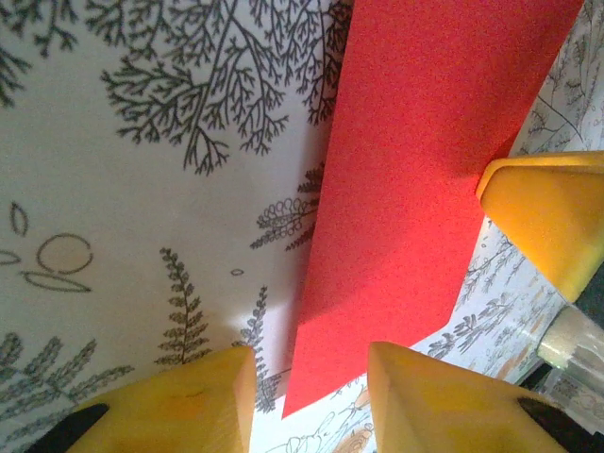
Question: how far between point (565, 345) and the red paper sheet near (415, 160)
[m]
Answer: 0.383

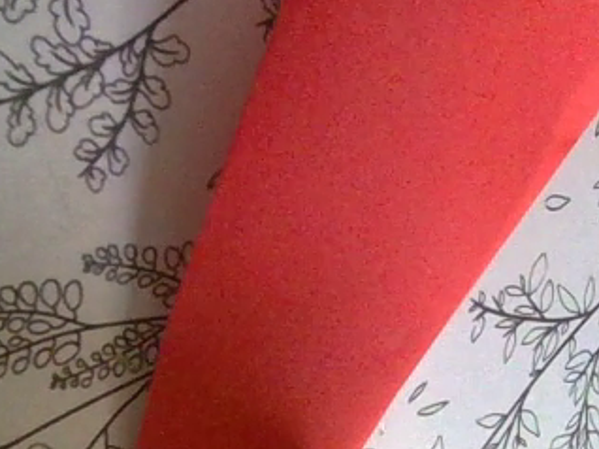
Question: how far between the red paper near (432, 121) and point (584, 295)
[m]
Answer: 0.051

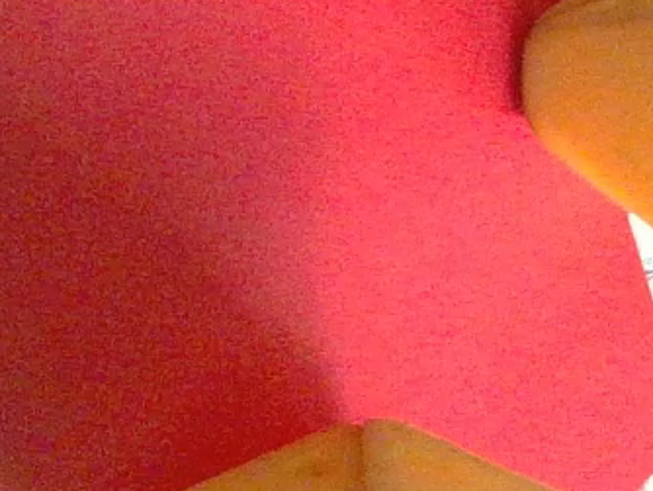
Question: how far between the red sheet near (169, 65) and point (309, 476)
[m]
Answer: 0.043

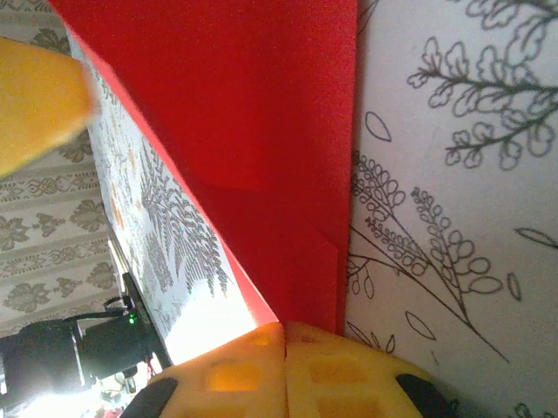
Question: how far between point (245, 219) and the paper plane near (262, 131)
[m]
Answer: 0.021

